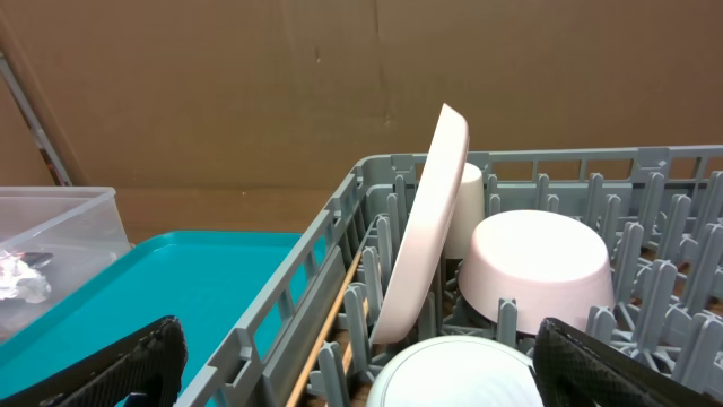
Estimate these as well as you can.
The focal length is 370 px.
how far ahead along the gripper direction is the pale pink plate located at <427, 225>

115 mm

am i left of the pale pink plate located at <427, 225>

yes

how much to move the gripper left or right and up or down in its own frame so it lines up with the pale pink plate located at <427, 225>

right by 39 mm; down by 29 mm

